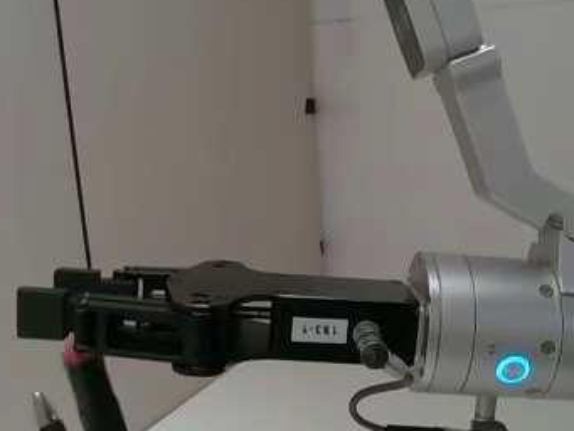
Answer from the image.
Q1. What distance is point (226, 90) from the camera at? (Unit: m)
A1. 0.638 m.

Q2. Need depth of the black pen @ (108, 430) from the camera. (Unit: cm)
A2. 25.4 cm.

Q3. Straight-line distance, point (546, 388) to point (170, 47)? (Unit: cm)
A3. 42.3 cm.

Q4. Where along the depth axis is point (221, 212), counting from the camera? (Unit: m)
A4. 0.636 m.

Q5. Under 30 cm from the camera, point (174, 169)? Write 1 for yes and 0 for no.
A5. 0

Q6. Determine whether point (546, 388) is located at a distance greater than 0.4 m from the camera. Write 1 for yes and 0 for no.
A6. 0

